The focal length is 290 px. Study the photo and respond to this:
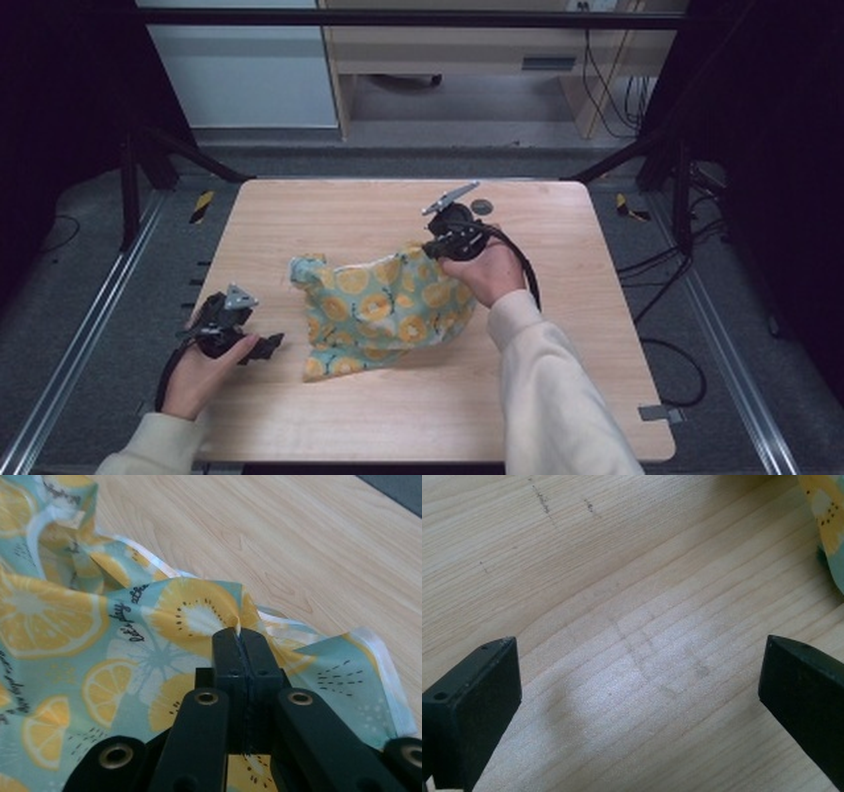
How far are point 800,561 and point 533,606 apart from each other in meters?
0.124

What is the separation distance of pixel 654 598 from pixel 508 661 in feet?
0.238

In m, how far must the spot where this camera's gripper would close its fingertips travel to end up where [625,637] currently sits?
0.014

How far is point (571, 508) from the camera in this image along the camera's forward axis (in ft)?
0.497

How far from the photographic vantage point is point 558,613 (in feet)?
0.432

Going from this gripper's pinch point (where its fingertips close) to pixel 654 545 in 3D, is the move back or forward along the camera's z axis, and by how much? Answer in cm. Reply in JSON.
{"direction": "forward", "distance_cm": 2.8}

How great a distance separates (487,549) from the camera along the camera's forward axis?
0.145 meters

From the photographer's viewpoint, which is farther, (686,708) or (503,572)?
(503,572)

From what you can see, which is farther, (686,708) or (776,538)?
(776,538)

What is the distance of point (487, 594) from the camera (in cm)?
13.7

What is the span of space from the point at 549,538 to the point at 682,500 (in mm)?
72

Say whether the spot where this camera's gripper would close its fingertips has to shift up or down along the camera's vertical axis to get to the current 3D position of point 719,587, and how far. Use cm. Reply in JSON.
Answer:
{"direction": "up", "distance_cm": 2.8}

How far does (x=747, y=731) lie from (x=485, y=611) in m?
0.126

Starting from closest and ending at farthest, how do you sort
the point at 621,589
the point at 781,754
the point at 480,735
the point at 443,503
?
1. the point at 480,735
2. the point at 781,754
3. the point at 621,589
4. the point at 443,503

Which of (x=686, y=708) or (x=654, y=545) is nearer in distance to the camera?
(x=686, y=708)

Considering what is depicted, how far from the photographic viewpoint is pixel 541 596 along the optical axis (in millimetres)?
135

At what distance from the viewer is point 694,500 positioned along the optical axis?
0.150 meters

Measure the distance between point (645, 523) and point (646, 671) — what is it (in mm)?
76

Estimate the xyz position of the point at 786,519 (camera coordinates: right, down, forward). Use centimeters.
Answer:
(7.3, -5.5, 14.4)

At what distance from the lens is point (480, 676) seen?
68mm

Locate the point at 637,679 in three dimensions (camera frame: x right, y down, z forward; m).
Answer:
(0.002, 0.019, 0.120)

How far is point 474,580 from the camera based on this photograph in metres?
0.140

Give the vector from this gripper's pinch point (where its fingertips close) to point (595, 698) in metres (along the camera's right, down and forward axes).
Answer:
(-0.016, 0.020, 0.004)

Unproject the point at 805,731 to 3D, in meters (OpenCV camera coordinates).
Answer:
(0.046, 0.026, 0.080)

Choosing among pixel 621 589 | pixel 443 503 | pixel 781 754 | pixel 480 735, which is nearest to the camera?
pixel 480 735

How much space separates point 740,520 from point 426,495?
0.585 ft

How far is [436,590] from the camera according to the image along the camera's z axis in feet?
0.455
